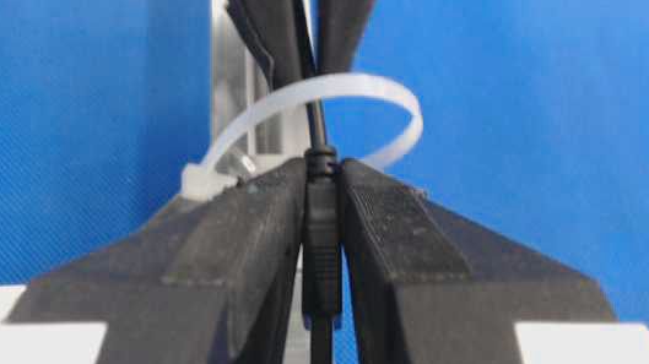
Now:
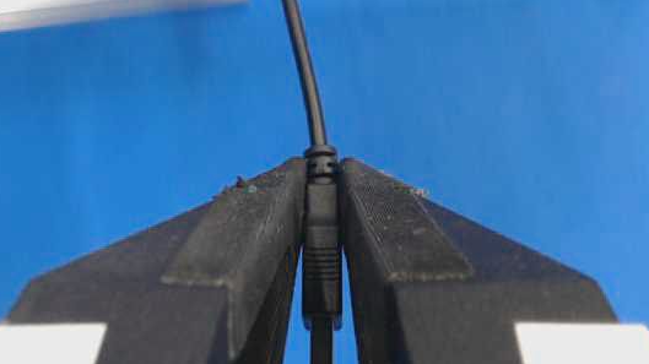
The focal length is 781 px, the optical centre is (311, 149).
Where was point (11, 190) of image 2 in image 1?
out of view
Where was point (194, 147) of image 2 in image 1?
out of view
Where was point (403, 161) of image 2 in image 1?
out of view
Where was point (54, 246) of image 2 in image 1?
out of view
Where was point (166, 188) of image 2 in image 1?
out of view
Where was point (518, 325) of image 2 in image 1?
on the gripper
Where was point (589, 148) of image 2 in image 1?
out of view
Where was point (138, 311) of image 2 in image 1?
on the gripper
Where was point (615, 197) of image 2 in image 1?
out of view
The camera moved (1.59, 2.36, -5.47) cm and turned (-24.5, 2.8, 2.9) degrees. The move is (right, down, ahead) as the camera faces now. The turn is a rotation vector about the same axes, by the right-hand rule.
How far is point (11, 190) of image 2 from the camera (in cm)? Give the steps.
In image 1: out of view, so can't triangulate
Estimated depth ~ 26.4 cm
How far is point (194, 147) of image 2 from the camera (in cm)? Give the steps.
In image 1: out of view, so can't triangulate
Estimated depth ~ 27.2 cm
